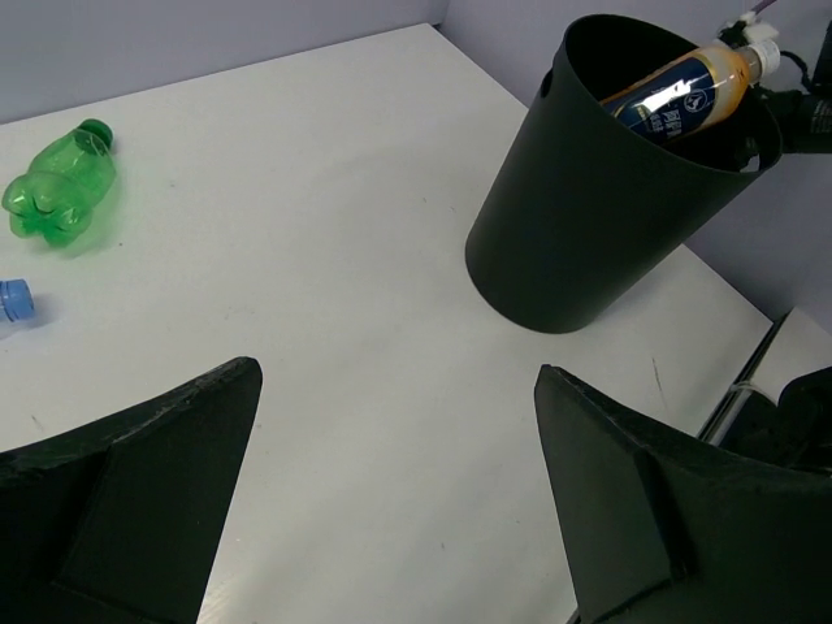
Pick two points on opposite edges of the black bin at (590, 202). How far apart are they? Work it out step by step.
Real size ≈ 17.6 cm
Opposite edges: (536, 98), (668, 252)
Size in pixels = √((668 − 536)² + (252 − 98)²) = 203 px
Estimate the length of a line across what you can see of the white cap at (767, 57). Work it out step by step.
Real size ≈ 2.8 cm
Opposite edges: (760, 41), (774, 72)
Size in pixels = √((774 − 760)² + (72 − 41)²) = 34 px
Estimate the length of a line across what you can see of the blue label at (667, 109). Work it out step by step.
Real size ≈ 5.2 cm
Opposite edges: (652, 80), (681, 135)
Size in pixels = √((681 − 652)² + (135 − 80)²) = 62 px
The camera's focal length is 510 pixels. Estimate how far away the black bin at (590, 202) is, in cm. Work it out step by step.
Depth = focal length × real size / size in pixels = 510 × 17.6 / 203 = 44.2 cm
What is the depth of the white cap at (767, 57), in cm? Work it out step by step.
Depth = focal length × real size / size in pixels = 510 × 2.8 / 34 = 42.0 cm
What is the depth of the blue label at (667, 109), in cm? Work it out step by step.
Depth = focal length × real size / size in pixels = 510 × 5.2 / 62 = 42.8 cm
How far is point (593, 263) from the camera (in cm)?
45.8
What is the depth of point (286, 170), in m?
0.58
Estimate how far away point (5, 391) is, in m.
0.38
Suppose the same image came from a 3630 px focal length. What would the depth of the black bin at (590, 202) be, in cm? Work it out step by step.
Depth = focal length × real size / size in pixels = 3630 × 17.6 / 203 = 314.7 cm
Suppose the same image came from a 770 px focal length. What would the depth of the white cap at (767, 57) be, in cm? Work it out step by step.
Depth = focal length × real size / size in pixels = 770 × 2.8 / 34 = 63.4 cm
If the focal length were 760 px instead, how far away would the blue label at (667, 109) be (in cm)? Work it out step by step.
Depth = focal length × real size / size in pixels = 760 × 5.2 / 62 = 63.7 cm
